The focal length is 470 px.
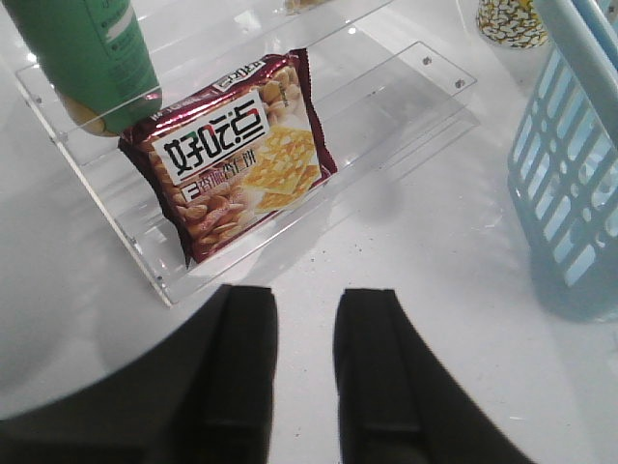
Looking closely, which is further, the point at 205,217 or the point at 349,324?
the point at 205,217

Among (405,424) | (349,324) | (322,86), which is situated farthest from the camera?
(322,86)

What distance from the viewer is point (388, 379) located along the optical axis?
0.081m

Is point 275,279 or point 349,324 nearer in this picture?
point 349,324

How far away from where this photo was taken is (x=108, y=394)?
0.071 metres

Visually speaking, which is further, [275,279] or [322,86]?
[322,86]

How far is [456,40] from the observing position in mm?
535

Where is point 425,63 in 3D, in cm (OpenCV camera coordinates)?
(12.5, -15.9, 51.4)

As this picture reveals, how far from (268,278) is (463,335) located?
154 mm

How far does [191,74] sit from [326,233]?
0.801 ft

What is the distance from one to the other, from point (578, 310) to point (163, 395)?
35.3cm

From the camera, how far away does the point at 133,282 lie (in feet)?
1.245

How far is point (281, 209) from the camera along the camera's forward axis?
0.389 meters

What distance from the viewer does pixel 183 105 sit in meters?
0.313

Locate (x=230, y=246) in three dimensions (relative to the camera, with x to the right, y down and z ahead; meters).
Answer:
(-0.066, 0.030, 0.393)

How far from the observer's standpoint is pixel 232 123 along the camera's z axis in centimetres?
32.1

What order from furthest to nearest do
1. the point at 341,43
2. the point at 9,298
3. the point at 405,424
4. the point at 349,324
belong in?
1. the point at 341,43
2. the point at 9,298
3. the point at 349,324
4. the point at 405,424

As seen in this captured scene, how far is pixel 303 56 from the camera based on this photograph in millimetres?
341

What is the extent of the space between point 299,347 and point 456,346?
0.374ft

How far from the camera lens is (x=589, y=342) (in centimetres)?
34.7

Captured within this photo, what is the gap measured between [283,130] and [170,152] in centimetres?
8.6

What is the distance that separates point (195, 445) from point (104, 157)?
0.428 metres

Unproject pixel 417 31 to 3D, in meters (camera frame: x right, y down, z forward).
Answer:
(0.123, -0.205, 0.545)
